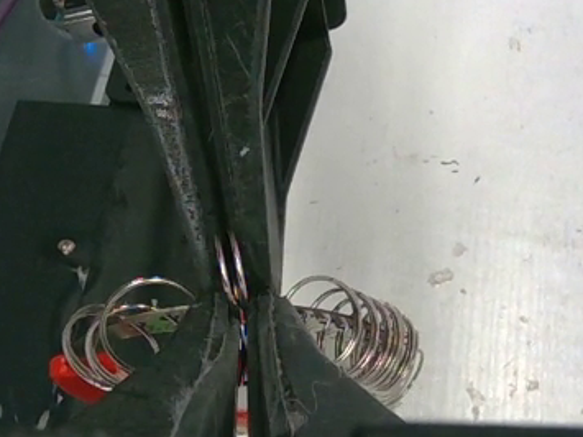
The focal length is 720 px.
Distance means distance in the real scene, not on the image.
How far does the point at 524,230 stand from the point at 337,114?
114 millimetres

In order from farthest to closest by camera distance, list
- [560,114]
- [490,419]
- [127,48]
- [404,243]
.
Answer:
[560,114] → [404,243] → [490,419] → [127,48]

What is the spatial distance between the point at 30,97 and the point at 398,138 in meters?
0.214

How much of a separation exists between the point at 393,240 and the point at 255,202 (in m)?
0.220

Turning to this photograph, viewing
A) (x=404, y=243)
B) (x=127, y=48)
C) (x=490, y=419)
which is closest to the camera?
(x=127, y=48)

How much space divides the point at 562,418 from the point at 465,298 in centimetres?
6.6

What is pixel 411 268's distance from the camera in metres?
0.347

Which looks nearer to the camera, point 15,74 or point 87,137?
point 87,137

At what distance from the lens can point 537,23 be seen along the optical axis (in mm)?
402

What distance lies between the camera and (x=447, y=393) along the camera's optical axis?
321 millimetres

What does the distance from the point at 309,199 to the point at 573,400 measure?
0.505 feet

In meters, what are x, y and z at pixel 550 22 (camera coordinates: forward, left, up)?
(0.402, -0.143, 0.108)

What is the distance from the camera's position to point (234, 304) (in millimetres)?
142

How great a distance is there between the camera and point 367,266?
1.148 ft

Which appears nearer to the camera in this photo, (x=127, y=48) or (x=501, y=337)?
(x=127, y=48)

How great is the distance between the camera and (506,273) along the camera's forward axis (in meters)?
0.342

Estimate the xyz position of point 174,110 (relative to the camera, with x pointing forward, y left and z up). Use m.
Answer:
(0.139, 0.023, 0.021)

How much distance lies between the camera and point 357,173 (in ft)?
1.221

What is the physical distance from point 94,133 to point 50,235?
0.064m

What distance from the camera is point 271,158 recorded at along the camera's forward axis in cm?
16.1

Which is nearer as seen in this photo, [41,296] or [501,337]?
[501,337]

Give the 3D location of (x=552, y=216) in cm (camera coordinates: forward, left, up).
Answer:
(35.3, -12.6, 0.1)

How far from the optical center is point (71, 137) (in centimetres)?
39.5
